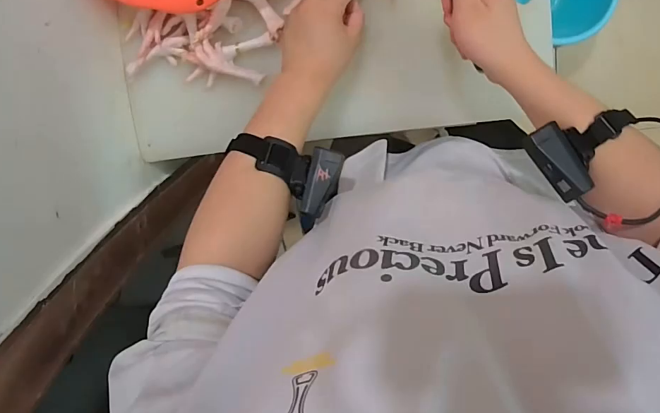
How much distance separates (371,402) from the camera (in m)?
0.188

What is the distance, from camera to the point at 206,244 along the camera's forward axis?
388mm

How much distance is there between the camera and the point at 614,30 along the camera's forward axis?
117.3 centimetres

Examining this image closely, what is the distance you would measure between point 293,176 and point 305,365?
24.2cm

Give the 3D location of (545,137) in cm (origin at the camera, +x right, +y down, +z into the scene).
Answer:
(18.1, -5.7, 33.0)

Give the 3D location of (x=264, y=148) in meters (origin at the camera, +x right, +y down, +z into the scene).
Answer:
(-0.065, -0.054, 0.417)

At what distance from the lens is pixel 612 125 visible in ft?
1.070

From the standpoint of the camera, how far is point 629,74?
122.7 cm

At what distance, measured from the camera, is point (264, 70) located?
533mm

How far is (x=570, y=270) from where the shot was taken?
0.766 feet

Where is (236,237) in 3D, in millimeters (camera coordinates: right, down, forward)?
(-85, 28, 384)

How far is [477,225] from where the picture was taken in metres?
0.311

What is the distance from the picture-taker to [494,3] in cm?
35.5
